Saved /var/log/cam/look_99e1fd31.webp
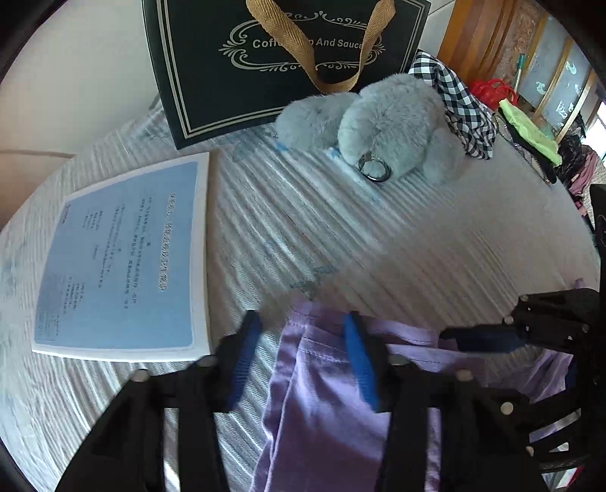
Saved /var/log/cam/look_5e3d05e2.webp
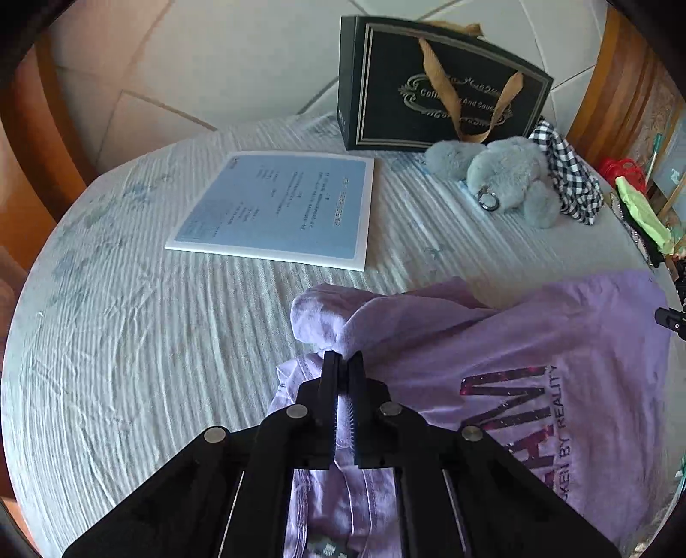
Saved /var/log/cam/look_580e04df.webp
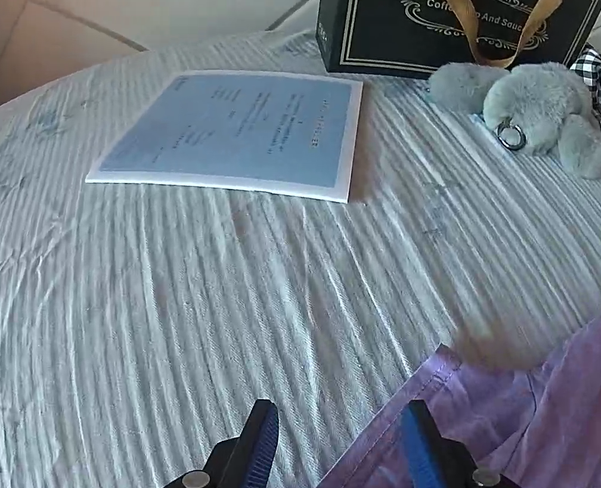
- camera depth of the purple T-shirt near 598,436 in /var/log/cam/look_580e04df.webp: 0.120 m.
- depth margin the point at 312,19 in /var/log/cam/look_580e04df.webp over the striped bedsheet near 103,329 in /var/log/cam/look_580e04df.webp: 0.397 m.
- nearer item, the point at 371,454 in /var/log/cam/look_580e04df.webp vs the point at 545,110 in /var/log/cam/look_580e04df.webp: The point at 371,454 in /var/log/cam/look_580e04df.webp.
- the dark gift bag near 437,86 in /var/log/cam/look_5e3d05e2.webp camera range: 0.202 m.
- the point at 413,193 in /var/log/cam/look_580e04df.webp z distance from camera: 0.238 m.
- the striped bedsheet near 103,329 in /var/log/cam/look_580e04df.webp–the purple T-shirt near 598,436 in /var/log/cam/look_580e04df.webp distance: 0.266 m.
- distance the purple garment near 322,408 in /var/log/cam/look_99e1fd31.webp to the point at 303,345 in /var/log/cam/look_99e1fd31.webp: 0.037 m.
